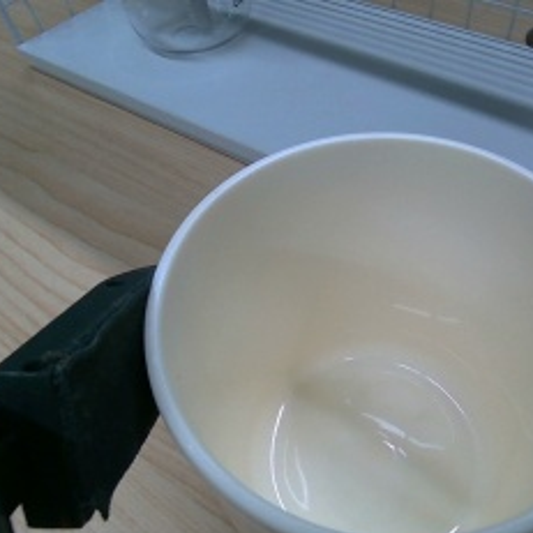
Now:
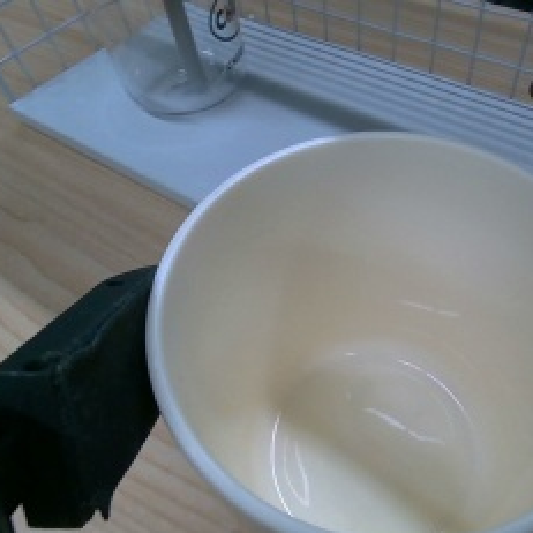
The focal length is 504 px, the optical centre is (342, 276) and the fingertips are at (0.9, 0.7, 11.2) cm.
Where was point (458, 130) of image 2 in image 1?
[457, 66]
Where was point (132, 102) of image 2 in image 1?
[139, 41]
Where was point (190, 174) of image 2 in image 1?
[196, 106]
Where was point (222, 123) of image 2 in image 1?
[228, 62]
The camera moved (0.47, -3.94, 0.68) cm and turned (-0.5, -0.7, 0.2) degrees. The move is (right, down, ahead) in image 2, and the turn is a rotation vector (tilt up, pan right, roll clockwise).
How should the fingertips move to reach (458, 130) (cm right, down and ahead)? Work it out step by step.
Match in image 1: (457, 66)
Lens distortion: small
Without the rotation = (457, 66) rotated by (0.5, 0.7, -0.2) degrees = (463, 60)
Disparity in y = 60 − 130 = -70 px
Pixels from centre = 60 − 276 = -216 px
Depth = (focal length × move down − pixels from centre × move ahead) / disparity = (504 × (-3.94) − (-216) × 0.68) / (-70) = (-1985.76 − (-146.88)) / (-70) = -1838.88 / (-70) = 26.3 cm
Right of the camera = (x − centre x) × depth / focal length = (458 − 342) × 26.3 / 504 = 6.1 cm
Down from the camera = (y − centre y) × depth / focal length = (130 − 276) × 26.3 / 504 = -7.6 cm
From the fingertips = (right, down, depth) − fingertips = (6.1, -7.6, 26.3) − (0.9, 0.7, 11.2) = (5.2, -8.3, 15.1) cm
Between the fingers? no
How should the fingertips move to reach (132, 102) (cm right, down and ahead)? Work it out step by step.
Match in image 1: (139, 41)
Lens distortion: small
Without the rotation = (139, 41) rotated by (0.5, 0.7, -0.2) degrees = (144, 37)
Disparity in y = 37 − 102 = -65 px
Pixels from centre = 37 − 276 = -239 px
Depth = (focal length × move down − pixels from centre × move ahead) / disparity = (504 × (-3.94) − (-239) × 0.68) / (-65) = (-1985.76 − (-162.52)) / (-65) = -1823.24 / (-65) = 28.0 cm
Right of the camera ≈ -11.8 cm
Down from the camera ≈ -9.7 cm
From the fingertips = (right, down, depth) − fingertips = (-11.8, -9.7, 28.0) − (0.9, 0.7, 11.2) = (-12.7, -10.4, 16.8) cm
Between the fingers? no
